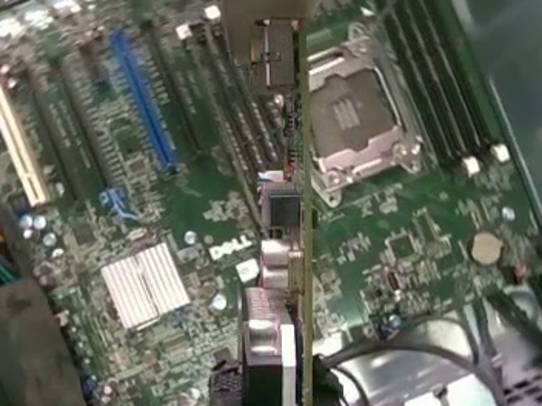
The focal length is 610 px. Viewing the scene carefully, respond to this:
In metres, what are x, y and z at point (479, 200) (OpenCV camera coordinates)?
(0.134, -0.001, 0.396)

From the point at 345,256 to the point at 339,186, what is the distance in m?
0.045

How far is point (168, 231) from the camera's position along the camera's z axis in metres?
0.380

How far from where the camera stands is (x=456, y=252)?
15.57 inches

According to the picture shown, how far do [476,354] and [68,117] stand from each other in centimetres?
30.8

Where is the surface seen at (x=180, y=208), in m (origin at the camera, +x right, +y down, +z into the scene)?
(-0.057, 0.003, 0.381)

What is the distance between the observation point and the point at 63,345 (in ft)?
1.145

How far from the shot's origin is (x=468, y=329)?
40.5 cm

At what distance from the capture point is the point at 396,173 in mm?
392

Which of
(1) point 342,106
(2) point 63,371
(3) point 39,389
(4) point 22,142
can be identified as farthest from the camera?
(1) point 342,106

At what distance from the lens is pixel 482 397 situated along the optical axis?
31.3 cm

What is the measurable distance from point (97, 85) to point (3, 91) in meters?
0.057

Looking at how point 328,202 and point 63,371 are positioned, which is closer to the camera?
point 63,371

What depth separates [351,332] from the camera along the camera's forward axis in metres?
0.390

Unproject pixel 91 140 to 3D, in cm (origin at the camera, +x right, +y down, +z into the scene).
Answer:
(-11.2, -3.9, 37.4)

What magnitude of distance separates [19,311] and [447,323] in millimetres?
263

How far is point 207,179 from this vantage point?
382 millimetres

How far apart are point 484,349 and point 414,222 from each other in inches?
4.00

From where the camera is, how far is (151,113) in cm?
37.1

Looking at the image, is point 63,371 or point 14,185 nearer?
point 63,371

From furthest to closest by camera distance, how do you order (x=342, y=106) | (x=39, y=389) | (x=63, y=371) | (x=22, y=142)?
(x=342, y=106)
(x=22, y=142)
(x=63, y=371)
(x=39, y=389)

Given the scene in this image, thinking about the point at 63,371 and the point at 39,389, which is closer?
the point at 39,389
